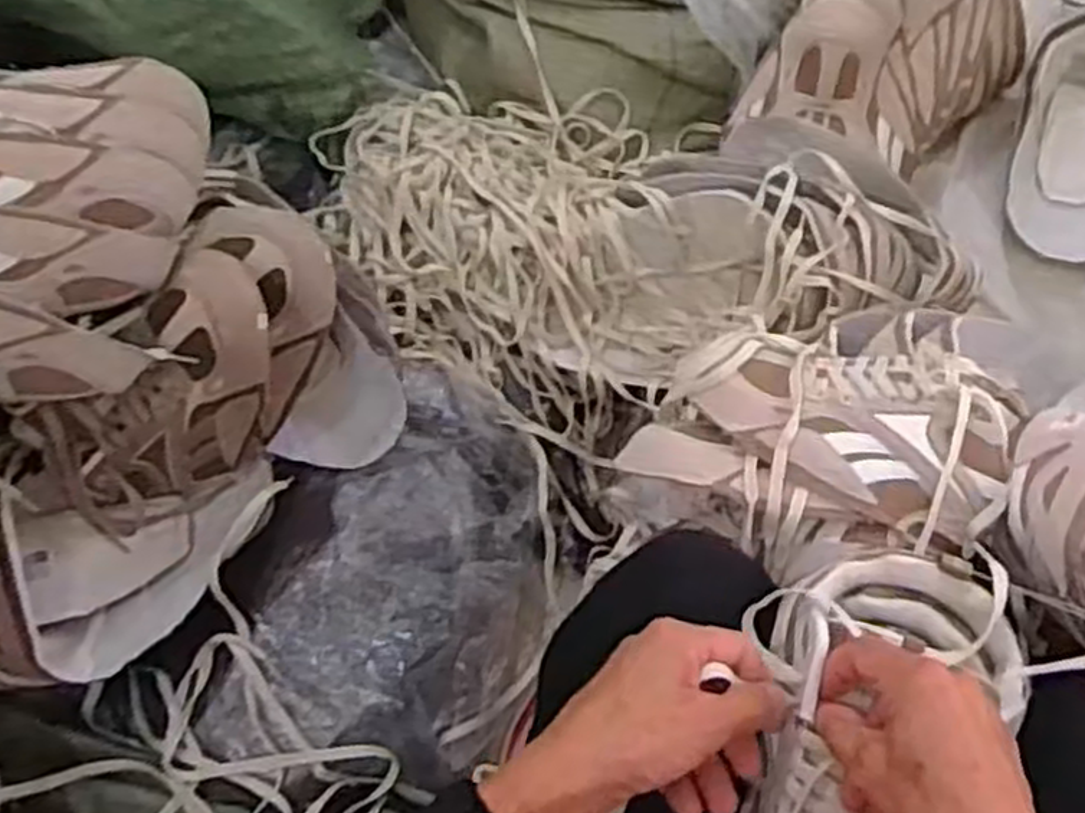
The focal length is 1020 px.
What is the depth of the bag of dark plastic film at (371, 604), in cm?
82.8
